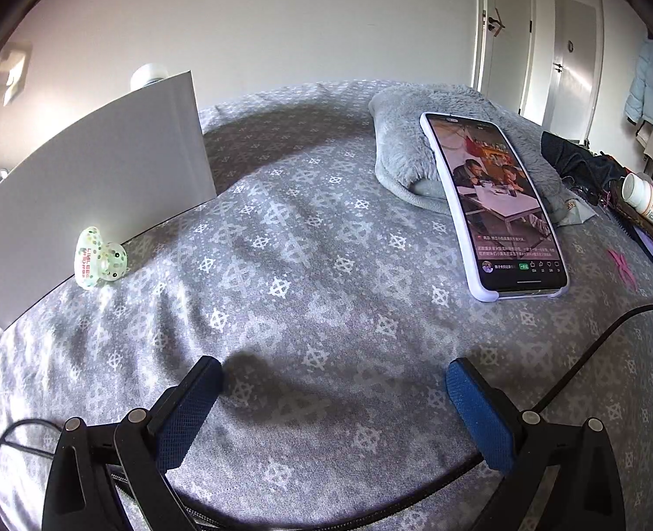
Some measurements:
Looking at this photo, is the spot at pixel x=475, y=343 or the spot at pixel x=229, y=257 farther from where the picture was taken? the spot at pixel x=229, y=257
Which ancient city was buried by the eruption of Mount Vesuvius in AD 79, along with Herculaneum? The city of Pompeii was buried by that eruption.
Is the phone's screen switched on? Yes, it is on.
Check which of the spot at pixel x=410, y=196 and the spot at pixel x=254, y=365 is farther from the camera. the spot at pixel x=410, y=196
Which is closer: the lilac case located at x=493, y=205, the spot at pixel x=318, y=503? the spot at pixel x=318, y=503
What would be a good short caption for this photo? A lit phone on a patterned grey cloth
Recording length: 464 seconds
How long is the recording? The recording is 464 seconds long.
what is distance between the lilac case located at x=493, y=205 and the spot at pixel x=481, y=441 roughly 6 in
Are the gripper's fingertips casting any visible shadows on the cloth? Yes, soft dark shadows.
